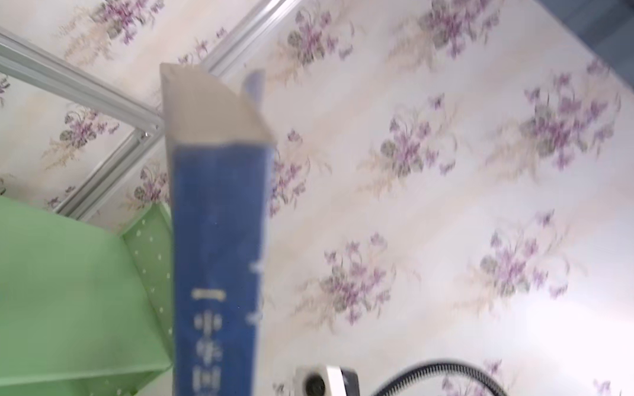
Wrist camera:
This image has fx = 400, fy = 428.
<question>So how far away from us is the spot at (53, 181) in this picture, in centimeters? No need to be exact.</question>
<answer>62 cm.</answer>
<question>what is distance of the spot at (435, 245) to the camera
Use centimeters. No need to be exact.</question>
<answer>69 cm.</answer>
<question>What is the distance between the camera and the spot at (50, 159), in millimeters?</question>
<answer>576 mm.</answer>
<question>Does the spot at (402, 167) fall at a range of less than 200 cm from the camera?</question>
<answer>Yes.</answer>
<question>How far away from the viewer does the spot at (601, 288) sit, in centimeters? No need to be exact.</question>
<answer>67 cm.</answer>
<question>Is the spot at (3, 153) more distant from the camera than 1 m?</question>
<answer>No.</answer>
